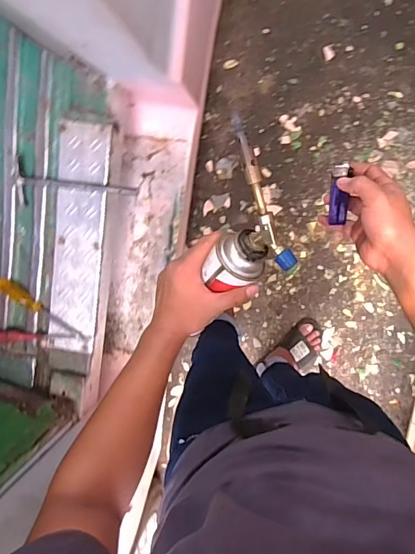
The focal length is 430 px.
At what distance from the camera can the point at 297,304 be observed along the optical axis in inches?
51.60

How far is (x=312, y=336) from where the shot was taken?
1.274 meters

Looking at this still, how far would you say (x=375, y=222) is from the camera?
45.1cm

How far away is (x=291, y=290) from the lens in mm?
1310

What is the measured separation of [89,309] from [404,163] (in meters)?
0.957

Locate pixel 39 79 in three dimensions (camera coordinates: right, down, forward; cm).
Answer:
(-31.6, -37.2, 82.7)

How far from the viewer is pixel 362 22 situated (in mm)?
1215

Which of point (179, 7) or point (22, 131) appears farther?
point (22, 131)

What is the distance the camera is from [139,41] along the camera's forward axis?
58.0 centimetres

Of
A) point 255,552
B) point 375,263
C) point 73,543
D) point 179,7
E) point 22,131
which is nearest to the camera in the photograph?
point 255,552

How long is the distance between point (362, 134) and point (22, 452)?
3.798 feet

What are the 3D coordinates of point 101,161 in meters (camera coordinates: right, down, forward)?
(-0.204, -0.222, 0.836)

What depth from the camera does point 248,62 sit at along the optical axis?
1.256 m

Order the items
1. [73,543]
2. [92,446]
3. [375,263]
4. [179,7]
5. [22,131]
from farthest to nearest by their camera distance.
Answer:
[22,131], [179,7], [375,263], [92,446], [73,543]

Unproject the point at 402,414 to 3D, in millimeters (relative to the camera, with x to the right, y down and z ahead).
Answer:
(593, 419, 1302)

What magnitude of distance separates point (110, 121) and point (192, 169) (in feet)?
0.822

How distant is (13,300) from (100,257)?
0.214 meters

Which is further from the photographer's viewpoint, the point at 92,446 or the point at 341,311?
the point at 341,311

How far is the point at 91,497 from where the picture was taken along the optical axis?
15.41 inches

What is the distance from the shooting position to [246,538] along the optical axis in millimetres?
262

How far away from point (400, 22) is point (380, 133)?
0.955 ft

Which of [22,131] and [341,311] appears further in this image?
[341,311]

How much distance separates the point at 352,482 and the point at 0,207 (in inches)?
32.70
